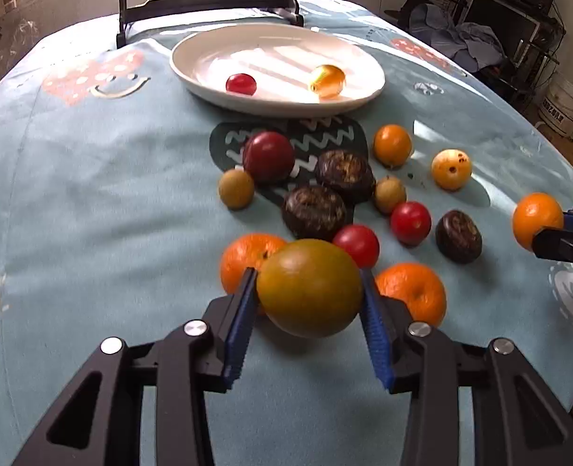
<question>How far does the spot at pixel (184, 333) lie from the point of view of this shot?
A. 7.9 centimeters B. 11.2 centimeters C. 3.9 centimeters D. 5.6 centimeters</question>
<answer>A</answer>
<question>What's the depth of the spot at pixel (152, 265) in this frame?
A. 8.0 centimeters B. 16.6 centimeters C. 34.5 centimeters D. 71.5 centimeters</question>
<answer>B</answer>
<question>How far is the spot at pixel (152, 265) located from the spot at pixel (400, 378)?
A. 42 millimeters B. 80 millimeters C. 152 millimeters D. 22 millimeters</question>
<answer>C</answer>
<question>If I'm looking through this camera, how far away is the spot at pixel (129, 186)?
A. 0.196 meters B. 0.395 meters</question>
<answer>A</answer>
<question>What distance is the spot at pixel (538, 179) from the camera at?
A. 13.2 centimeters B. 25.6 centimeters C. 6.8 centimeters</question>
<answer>B</answer>
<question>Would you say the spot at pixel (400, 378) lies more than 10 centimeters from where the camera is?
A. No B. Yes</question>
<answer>A</answer>
